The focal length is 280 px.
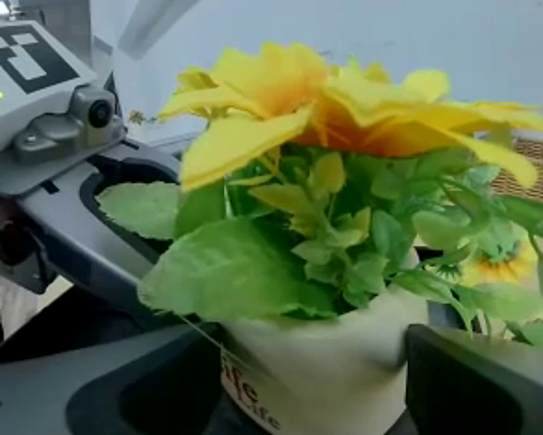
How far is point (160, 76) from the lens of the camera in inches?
67.42

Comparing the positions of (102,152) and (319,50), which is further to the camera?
(319,50)

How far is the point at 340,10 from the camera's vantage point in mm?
496

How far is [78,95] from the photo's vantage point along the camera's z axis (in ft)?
0.507

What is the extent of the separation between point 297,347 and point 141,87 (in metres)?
2.727

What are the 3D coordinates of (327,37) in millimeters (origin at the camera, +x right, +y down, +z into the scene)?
(118, -410, 555)

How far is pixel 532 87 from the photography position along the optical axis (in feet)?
0.904

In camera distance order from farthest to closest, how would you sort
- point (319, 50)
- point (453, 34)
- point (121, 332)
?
point (319, 50) > point (453, 34) > point (121, 332)

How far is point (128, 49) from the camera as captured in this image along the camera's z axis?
2038mm

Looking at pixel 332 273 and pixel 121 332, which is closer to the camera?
pixel 332 273

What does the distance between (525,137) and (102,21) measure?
2848mm

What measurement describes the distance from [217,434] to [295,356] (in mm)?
119

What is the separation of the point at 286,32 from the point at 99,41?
2315 mm

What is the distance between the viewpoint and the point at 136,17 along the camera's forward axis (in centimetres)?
138.3

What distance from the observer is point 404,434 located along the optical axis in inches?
4.88

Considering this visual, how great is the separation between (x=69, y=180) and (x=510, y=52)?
1.743ft

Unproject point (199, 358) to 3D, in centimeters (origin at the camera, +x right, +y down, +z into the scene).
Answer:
(-2.2, 4.1, 8.0)

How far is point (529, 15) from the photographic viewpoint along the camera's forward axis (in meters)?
0.234

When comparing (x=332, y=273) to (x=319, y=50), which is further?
(x=319, y=50)

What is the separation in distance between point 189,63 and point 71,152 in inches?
51.98

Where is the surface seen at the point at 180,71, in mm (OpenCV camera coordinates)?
(-506, -769, 1375)

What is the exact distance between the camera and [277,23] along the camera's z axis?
665 millimetres

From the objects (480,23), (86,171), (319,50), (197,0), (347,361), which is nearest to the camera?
(347,361)
